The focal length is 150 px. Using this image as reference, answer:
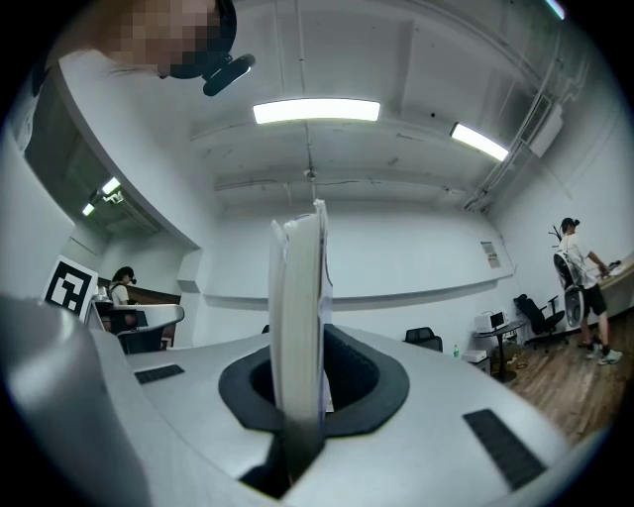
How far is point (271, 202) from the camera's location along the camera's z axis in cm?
260.1

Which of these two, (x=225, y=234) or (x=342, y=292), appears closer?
(x=342, y=292)

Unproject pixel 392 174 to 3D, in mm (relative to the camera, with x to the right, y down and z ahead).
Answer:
(1259, -1274, 2188)

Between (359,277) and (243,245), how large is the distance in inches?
71.34

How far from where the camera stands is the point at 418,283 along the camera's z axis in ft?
5.96

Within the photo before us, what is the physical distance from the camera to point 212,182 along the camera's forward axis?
2.16m

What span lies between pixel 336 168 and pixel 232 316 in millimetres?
2750

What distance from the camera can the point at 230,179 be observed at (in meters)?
2.27

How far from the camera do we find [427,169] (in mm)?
2107

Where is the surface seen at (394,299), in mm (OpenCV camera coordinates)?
(1047, 660, 1841)

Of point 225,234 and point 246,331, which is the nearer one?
point 246,331

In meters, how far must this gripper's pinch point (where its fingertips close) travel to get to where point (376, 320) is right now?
1.99

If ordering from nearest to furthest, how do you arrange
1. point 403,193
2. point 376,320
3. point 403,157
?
point 376,320, point 403,157, point 403,193

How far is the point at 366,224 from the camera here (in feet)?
7.57

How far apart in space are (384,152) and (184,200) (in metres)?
3.02

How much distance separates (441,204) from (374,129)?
81.69 inches

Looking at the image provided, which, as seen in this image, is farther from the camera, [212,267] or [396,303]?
[212,267]

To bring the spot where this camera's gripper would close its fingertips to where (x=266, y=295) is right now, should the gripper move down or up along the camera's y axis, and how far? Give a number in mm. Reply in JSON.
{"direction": "down", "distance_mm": 531}

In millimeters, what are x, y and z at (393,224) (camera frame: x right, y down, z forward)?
(1261, -440, 2295)

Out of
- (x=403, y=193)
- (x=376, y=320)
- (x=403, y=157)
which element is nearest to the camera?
(x=376, y=320)

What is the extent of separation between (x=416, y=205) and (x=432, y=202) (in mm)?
411

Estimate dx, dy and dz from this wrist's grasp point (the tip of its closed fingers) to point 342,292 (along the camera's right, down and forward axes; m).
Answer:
(0.319, 0.473, 1.721)

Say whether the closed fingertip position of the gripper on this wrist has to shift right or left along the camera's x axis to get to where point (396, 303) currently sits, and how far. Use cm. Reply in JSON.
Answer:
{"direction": "right", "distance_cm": 107.5}

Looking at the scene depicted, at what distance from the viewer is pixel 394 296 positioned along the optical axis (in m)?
1.83

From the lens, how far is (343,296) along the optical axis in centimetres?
180.2

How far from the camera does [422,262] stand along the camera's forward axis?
1953 millimetres

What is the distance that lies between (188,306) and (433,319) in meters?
3.55
